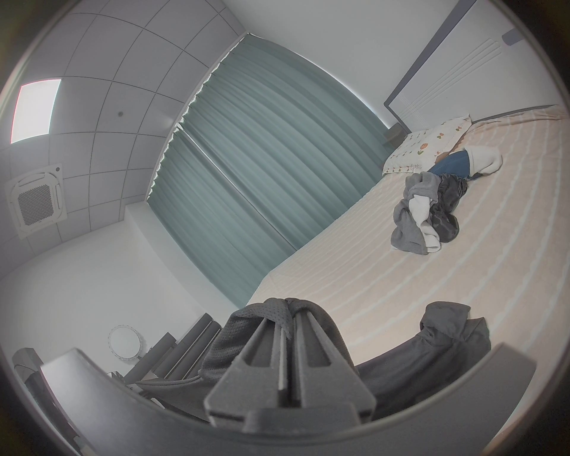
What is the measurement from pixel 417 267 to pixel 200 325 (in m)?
2.666

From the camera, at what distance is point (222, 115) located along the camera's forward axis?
1.601 metres

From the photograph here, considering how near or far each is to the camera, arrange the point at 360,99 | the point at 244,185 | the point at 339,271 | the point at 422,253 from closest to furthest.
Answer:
the point at 422,253, the point at 339,271, the point at 360,99, the point at 244,185

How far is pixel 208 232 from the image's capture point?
2.191 metres

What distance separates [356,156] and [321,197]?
0.574 meters

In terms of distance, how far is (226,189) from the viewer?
189.9 centimetres

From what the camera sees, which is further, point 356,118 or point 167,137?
point 167,137

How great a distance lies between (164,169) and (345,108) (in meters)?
2.782

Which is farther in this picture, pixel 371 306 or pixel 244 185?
pixel 244 185

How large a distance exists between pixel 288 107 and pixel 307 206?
1.147 meters

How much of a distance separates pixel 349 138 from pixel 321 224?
3.230 ft

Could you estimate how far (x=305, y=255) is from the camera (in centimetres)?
121.0

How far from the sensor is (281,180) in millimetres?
1695

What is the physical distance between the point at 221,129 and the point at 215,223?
1.276m

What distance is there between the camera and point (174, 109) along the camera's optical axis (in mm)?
1541

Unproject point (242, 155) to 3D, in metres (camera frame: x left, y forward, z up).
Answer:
(0.505, 1.710, 0.873)

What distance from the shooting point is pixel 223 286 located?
2470mm

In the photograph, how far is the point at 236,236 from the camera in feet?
6.831

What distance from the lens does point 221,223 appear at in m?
2.078

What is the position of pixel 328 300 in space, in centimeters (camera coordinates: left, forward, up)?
(-15.8, 51.3, -26.1)

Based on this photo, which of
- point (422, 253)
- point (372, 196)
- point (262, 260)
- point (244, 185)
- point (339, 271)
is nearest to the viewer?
point (422, 253)

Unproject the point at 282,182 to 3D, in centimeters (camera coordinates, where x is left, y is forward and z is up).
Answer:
(2.6, 170.4, 51.5)
